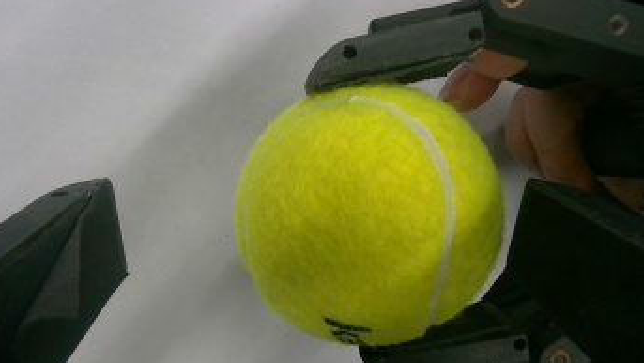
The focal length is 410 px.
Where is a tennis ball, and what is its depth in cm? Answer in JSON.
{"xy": [368, 198], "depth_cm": 9.1}
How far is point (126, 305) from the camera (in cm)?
16.1
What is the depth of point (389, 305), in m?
0.096
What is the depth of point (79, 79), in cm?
14.9
